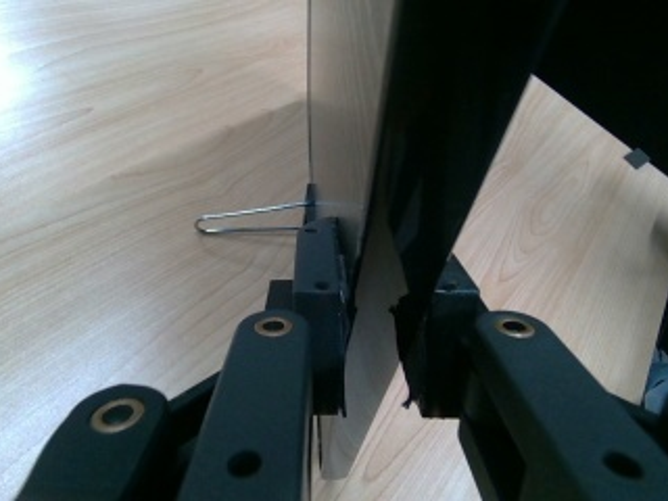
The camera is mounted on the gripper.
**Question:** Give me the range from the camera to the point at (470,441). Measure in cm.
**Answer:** I'd estimate 7.7 cm.

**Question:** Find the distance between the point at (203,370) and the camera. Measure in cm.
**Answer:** 22.9 cm, roughly.

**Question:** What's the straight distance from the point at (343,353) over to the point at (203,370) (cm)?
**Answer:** roughly 16.8 cm

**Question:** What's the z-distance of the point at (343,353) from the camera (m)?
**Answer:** Estimated at 0.082 m.

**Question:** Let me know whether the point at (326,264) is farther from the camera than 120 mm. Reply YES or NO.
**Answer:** NO

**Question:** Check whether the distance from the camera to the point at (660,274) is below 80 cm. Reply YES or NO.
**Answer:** YES

